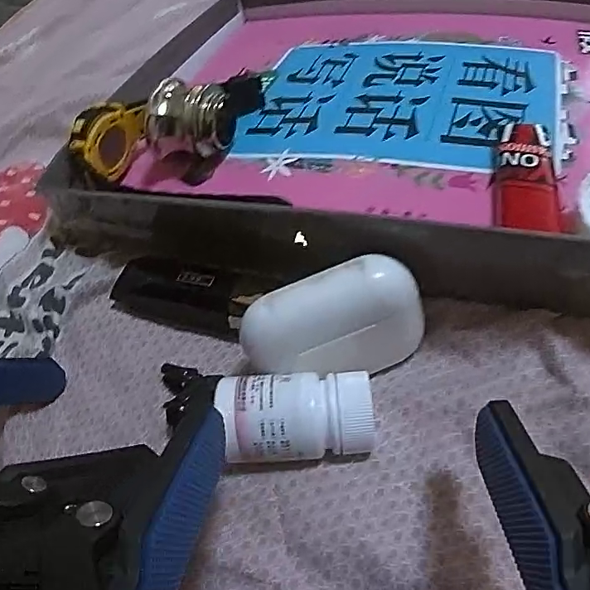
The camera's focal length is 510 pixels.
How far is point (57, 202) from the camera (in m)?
0.21
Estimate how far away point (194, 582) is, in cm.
13.3
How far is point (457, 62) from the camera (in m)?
0.26
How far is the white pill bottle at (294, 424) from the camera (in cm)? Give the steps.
True span ~ 2.7 cm
Opposite edges: (291, 373), (298, 463)
Apparent span = sqrt((298 - 291)**2 + (463 - 373)**2) = 90 px
Depth = focal length * true span / apparent span = 510 * 2.7 / 90 = 15.3 cm
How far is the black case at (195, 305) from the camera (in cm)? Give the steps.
True span ~ 2.6 cm
Opposite edges: (191, 330), (204, 266)
Apparent span = sqrt((204 - 191)**2 + (330 - 266)**2) = 65 px
Depth = focal length * true span / apparent span = 510 * 2.6 / 65 = 20.4 cm
